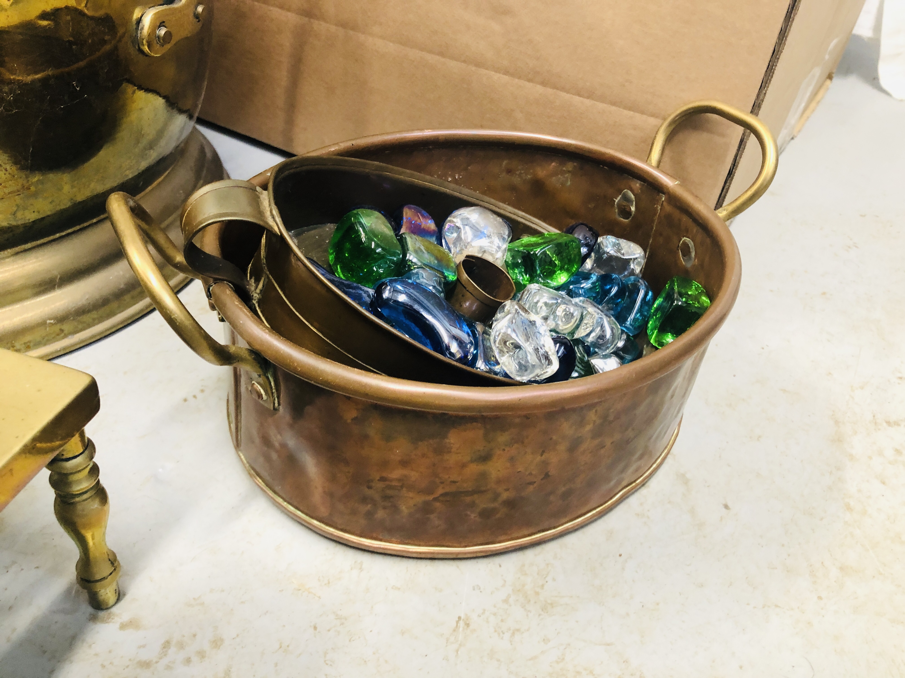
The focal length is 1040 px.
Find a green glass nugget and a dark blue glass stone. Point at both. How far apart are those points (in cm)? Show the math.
Green glass nugget: at (365, 248), depth ~ 50.7 cm
Dark blue glass stone: at (425, 319), depth ~ 46.7 cm
Difference in the image plane ~ 4.7 cm
Depth difference = 50.7 - 46.7 = 4.0 cm
Straight-line distance = sqrt(difference in the image plane**2 + depth difference**2) = sqrt(4.7**2 + 4.0**2) = 6.2 cm
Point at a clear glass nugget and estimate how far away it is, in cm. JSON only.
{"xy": [523, 344], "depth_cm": 48.3}
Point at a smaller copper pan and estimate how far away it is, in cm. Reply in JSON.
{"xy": [324, 301], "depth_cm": 44.0}
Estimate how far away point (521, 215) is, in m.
0.589
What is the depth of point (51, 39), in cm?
48.8
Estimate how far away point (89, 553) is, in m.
0.442
